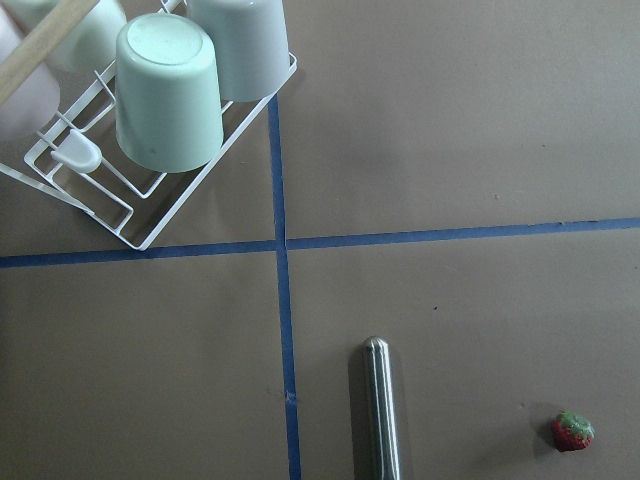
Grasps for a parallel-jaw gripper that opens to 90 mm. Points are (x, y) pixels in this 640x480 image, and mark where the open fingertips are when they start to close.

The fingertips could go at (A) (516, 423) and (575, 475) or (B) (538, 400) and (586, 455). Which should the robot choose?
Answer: B

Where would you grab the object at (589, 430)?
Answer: [[551, 460], [572, 400]]

